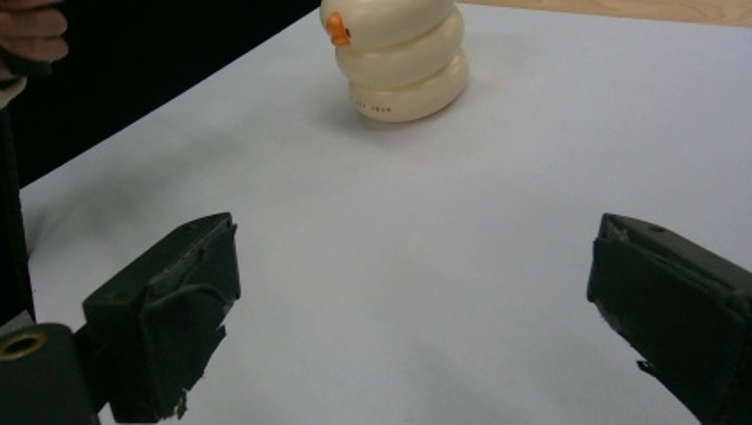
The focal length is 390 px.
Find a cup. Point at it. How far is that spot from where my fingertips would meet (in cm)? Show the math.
Where the fingertips would meet: pixel (405, 234), depth ≈ 11.2 cm
Cup: pixel (399, 57), depth ≈ 26.8 cm
Ahead = object depth - fingertip depth = 26.8 - 11.2 = 15.6 cm
Right of the fingertips ≈ 0.8 cm
Down from the fingertips ≈ -11.4 cm
Straight-line distance = √(ahead² + right² + down²) = √(15.6² + 0.8² + (-11.4)²) = 19.3 cm
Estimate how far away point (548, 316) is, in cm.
18.0
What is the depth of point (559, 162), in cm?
24.3
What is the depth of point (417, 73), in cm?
28.0
